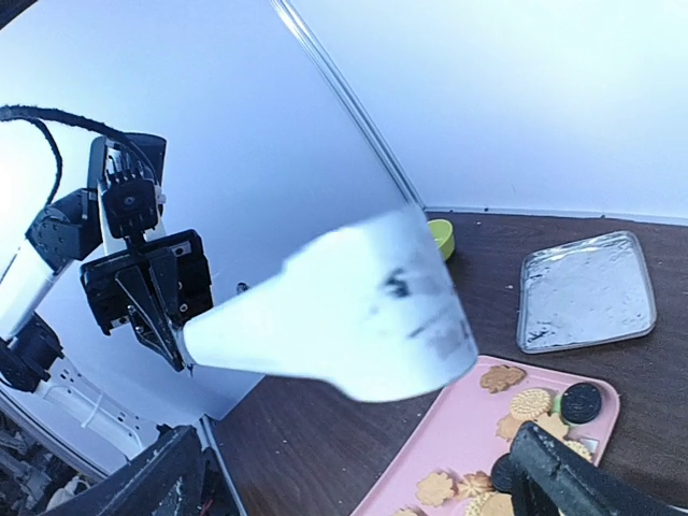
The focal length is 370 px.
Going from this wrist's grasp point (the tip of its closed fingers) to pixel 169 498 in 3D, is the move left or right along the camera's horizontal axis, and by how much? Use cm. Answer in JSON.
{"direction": "left", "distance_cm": 5.0}

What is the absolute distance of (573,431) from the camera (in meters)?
0.295

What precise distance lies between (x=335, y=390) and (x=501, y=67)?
58.5 cm

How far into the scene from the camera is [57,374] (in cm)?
37.6

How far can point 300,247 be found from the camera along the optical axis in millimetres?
785

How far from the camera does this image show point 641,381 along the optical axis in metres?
0.287

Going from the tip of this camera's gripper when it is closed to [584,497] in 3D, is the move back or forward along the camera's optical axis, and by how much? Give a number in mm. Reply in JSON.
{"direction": "back", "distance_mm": 40}

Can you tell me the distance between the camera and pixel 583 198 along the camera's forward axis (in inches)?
21.22

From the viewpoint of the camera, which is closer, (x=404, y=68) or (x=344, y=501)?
(x=344, y=501)

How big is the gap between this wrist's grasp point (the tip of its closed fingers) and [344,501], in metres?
0.394

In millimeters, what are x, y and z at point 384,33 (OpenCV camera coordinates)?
(66, -420, 604)

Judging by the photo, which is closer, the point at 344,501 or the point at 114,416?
the point at 344,501

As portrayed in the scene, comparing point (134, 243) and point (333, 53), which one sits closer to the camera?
point (134, 243)

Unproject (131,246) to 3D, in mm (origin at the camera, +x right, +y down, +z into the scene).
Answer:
(-162, -6, 238)

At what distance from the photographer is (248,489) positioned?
18.97 inches

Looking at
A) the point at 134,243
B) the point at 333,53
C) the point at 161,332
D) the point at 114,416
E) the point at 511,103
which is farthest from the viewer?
the point at 333,53

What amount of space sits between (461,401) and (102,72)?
0.818 m

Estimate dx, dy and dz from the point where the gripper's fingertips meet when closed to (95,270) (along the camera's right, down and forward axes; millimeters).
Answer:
(-183, -44, 124)

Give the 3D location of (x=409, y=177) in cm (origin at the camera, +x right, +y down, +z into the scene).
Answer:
(14.8, -19.2, 88.9)

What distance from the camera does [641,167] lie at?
16.17 inches

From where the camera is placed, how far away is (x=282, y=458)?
50.6 cm

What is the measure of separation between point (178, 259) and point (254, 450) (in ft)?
1.436

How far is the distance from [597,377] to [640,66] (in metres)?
0.390

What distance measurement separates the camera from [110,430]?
407 millimetres

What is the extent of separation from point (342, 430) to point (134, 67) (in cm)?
74.4

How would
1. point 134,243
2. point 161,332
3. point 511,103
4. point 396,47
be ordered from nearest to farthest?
point 161,332 → point 134,243 → point 511,103 → point 396,47

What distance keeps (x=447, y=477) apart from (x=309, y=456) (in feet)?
0.751
